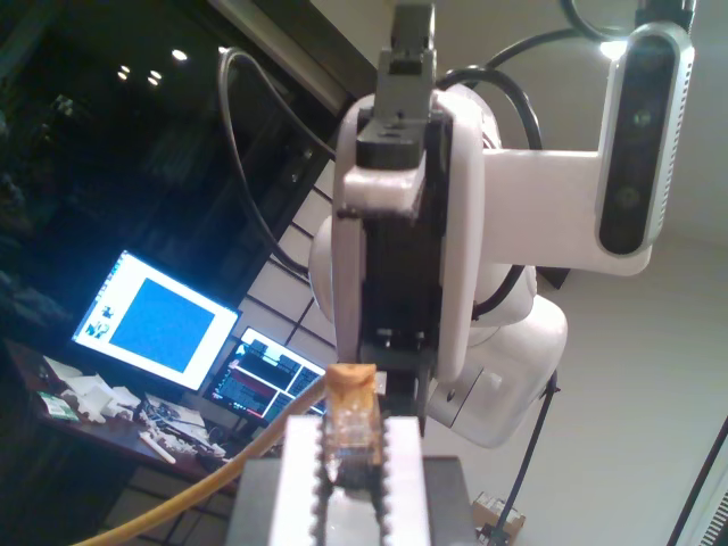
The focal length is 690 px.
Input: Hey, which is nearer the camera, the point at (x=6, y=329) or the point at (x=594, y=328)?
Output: point at (x=6, y=329)
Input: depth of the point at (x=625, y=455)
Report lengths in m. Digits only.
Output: 3.23
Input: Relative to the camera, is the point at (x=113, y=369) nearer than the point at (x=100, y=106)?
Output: yes
